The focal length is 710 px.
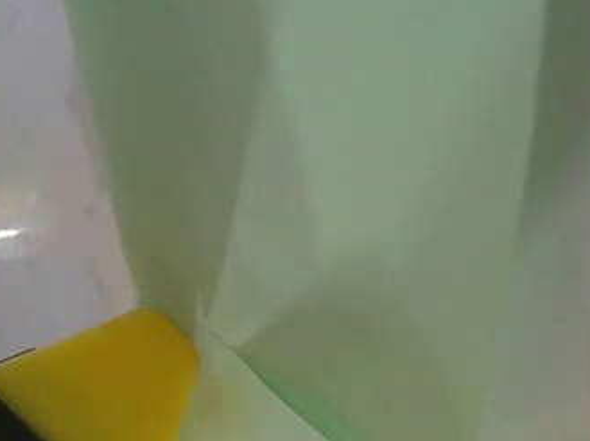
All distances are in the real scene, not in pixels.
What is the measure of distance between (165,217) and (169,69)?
2.9cm

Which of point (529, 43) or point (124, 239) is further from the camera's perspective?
point (124, 239)

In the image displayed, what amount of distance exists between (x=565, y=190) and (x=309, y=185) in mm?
40

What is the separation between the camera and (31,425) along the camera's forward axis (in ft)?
0.344

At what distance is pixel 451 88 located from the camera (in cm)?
8.3

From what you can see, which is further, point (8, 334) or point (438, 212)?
point (8, 334)

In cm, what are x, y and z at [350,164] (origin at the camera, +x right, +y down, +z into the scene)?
(0.8, -0.7, 9.8)

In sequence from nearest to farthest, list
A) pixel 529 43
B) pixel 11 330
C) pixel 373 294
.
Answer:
pixel 529 43, pixel 373 294, pixel 11 330

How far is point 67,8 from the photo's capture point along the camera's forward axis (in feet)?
0.487

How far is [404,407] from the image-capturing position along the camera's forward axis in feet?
0.331

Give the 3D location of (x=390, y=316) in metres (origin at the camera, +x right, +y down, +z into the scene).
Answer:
(0.013, 0.014, 0.099)

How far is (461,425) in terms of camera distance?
93mm

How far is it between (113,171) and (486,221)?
0.091 metres

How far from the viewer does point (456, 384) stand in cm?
9.2

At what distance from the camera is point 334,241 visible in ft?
0.341

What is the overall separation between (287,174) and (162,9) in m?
0.038

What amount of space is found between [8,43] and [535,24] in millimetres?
141

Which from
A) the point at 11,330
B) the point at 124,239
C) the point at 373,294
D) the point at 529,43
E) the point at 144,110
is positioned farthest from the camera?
the point at 11,330

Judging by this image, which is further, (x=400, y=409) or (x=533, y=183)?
(x=400, y=409)

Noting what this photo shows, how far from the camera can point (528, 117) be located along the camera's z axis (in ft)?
0.250

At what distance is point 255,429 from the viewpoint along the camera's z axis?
13.3 cm

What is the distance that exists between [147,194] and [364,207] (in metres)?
0.059

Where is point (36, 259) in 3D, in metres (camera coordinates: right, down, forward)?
(-0.074, 0.011, 0.202)
